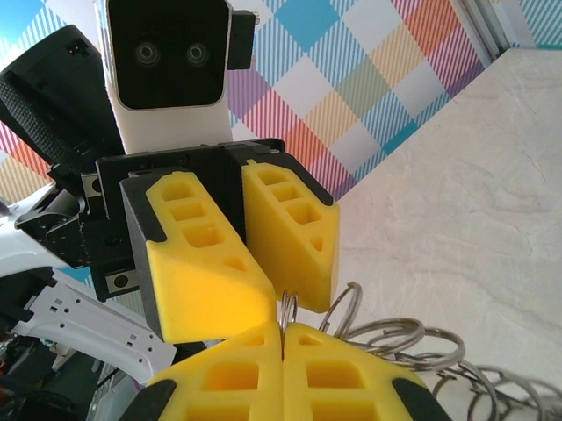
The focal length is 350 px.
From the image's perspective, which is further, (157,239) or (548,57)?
(548,57)

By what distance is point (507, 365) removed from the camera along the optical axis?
334mm

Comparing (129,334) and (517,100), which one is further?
(517,100)

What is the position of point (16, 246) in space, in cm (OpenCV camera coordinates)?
(-21.6, 2.8, 28.3)

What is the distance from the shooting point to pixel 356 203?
671mm

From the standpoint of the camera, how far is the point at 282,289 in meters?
0.13

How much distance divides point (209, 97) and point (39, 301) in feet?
1.31

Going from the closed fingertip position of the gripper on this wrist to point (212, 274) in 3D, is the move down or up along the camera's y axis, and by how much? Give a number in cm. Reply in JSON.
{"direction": "up", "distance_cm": 1.8}

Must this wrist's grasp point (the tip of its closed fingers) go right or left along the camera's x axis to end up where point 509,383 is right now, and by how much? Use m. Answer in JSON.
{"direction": "right", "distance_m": 0.219}

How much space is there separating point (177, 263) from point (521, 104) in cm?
62.4

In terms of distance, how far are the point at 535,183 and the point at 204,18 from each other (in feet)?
1.54

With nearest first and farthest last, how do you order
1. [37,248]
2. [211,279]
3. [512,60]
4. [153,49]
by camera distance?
[211,279] → [153,49] → [37,248] → [512,60]

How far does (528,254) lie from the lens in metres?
0.39

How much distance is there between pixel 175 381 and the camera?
63mm

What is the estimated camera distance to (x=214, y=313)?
95mm

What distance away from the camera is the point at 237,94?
2.138 feet

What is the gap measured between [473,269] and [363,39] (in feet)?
1.52

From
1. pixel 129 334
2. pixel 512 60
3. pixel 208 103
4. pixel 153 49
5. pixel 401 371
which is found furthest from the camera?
pixel 512 60

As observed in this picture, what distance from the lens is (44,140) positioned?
0.641 ft

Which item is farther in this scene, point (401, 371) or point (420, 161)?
point (420, 161)

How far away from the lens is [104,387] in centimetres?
95.4

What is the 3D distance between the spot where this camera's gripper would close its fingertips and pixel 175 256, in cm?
3.7

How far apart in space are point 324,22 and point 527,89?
0.35m

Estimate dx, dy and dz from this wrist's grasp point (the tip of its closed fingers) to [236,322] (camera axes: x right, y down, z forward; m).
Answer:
(-0.013, -0.005, 0.002)

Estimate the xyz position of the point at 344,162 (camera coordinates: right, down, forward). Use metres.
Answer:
(0.149, -0.108, 0.757)

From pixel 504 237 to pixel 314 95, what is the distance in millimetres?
422

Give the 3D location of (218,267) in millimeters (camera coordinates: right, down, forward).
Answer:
(-16, 15, 92)
